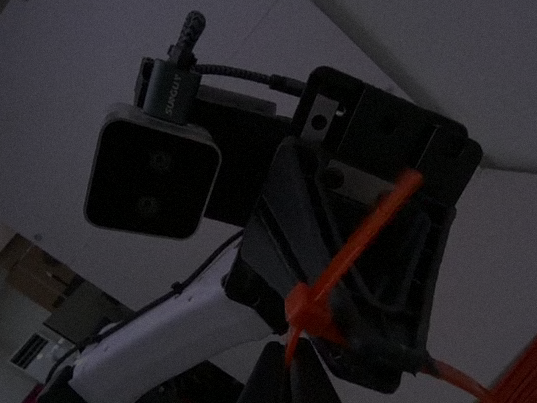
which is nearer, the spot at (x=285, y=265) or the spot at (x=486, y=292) the spot at (x=285, y=265)
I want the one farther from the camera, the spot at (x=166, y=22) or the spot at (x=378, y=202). the spot at (x=166, y=22)
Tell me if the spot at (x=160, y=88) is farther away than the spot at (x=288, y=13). no
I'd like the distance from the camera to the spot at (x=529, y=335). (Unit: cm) 52.5 cm
